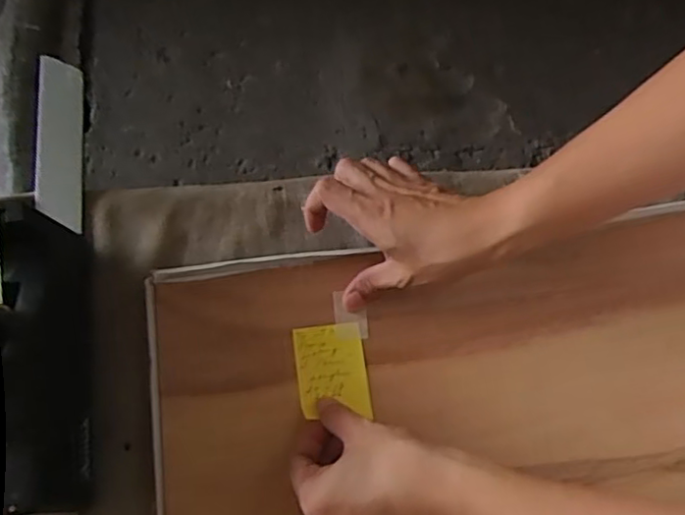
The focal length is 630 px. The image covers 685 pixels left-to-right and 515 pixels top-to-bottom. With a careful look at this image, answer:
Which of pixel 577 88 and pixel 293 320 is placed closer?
pixel 293 320

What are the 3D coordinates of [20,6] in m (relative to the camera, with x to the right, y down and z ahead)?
(-0.769, -0.598, 1.513)

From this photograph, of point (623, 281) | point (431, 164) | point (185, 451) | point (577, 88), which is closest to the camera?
point (185, 451)

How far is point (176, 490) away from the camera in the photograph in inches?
17.24

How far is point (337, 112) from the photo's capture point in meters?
1.443

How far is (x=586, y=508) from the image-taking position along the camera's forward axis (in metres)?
0.319

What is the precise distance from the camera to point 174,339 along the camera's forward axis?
47.1 centimetres

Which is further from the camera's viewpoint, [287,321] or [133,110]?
[133,110]

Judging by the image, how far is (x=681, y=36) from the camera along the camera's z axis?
157.2cm

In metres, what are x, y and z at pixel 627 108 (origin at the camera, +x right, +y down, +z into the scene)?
(0.172, -0.090, 0.383)

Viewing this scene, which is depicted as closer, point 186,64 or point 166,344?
point 166,344

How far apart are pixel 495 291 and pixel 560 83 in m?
1.271

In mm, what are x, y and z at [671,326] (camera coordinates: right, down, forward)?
(256, 54, 493)

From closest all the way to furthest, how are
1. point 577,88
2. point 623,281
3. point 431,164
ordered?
point 623,281 < point 431,164 < point 577,88

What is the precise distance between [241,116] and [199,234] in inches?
39.11

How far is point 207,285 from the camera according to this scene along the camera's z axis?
495mm

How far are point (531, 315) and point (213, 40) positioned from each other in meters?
1.293

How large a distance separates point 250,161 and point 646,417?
3.541ft

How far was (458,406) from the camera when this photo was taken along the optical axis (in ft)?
1.536

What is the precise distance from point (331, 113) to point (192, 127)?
0.317m

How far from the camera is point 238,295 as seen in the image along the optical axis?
0.496 metres

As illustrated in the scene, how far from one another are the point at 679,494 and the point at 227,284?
0.362 meters

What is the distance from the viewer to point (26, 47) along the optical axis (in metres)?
1.487
